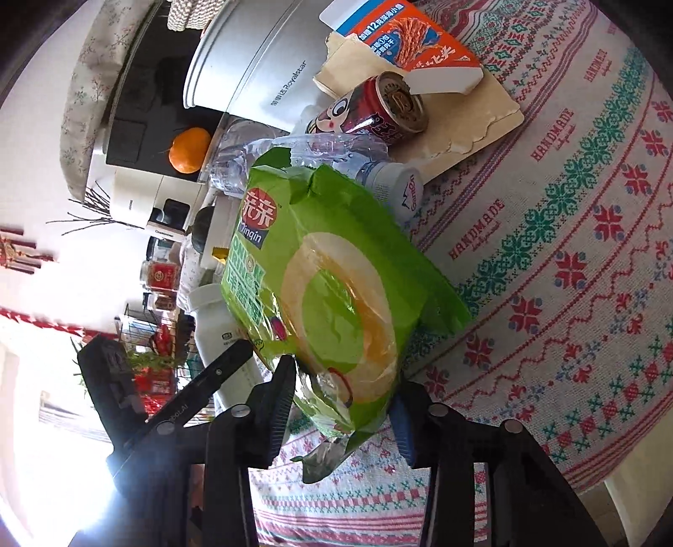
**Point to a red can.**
x=369, y=111

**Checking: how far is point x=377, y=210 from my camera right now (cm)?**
9.3cm

